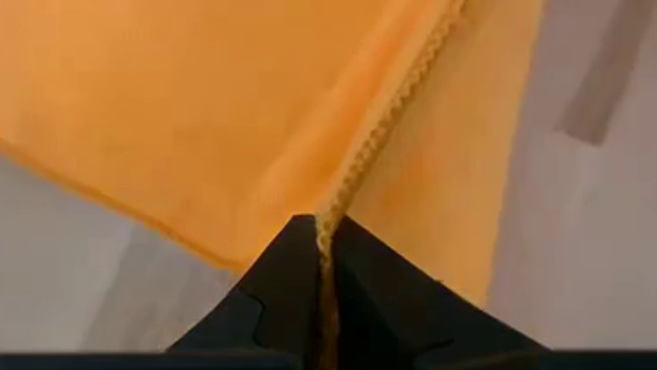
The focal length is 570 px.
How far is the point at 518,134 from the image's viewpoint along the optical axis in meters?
0.213

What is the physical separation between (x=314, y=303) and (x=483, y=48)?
0.164 m

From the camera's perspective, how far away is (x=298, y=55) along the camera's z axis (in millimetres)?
217

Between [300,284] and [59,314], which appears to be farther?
[59,314]

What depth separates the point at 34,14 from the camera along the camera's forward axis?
0.213m

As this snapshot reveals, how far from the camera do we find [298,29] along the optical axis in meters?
0.217

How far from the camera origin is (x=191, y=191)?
21.0 centimetres

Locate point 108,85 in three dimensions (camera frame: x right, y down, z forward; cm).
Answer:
(-8.6, -3.9, 21.3)

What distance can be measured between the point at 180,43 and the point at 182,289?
0.094 m

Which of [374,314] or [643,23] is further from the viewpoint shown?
[643,23]

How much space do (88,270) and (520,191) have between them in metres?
0.161

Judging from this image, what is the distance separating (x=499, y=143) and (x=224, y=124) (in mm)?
101

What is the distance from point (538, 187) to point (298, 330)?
165mm

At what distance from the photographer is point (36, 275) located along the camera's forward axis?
8.37 inches

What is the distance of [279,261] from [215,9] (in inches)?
6.32

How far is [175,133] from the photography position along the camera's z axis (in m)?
0.212

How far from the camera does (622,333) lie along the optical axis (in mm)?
204

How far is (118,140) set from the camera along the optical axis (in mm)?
212

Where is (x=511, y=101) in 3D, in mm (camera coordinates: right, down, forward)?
(66, -31, 214)

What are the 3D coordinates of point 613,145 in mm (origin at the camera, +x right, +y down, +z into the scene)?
(99, -14, 211)

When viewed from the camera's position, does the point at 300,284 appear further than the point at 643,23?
No
